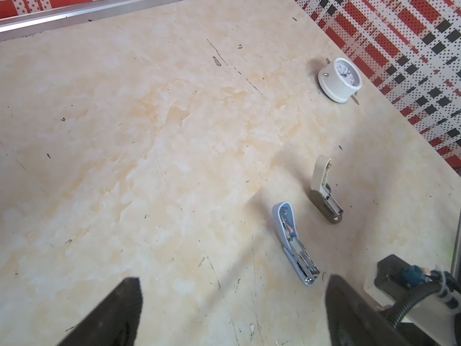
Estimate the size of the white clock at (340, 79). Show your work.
Actual size: about 8.1 cm
Edges: (326, 65), (354, 94)
Apparent size = sqrt((354 - 326)^2 + (94 - 65)^2) = 40 px
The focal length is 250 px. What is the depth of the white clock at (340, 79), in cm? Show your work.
Distance from the camera = focal length * actual size / apparent size = 250 * 8.1 / 40 = 50.6 cm
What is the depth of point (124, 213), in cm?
29.1
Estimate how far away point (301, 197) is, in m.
0.40
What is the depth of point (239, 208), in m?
0.35
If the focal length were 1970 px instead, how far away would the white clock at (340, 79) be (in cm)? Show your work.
Distance from the camera = focal length * actual size / apparent size = 1970 * 8.1 / 40 = 398.9 cm
